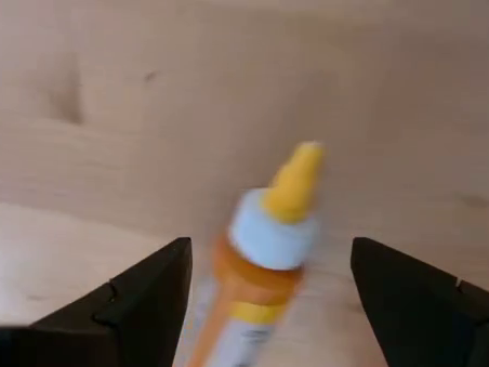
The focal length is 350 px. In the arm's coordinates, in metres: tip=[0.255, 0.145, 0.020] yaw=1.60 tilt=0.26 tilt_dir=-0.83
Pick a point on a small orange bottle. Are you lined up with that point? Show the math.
Small orange bottle: at (261, 260)
Where the gripper would land: (278, 246)
Error right in the picture ≈ -0.005 m
Error up in the picture ≈ -0.006 m
Picture right, in the arm's axes = (cos(yaw), sin(yaw)) = (cos(1.60), sin(1.60)) = (-0.029, 1.000)
Picture up, in the arm's axes = (-sin(yaw), cos(yaw)) = (-1.000, -0.029)
Move = error right × picture right + error up × picture up = -0.005 × (-0.029, 1.000) + (-0.006) × (-1.000, -0.029) = (0.006, -0.005) m
Target = tip + move = (0.255, 0.145) + (0.006, -0.005) = (0.261, 0.140) m
Length of the move = √(0.006² + (-0.005)²) = 0.008 m
Lined up (within 0.02 m)? 0.008 < 0.02, so yes
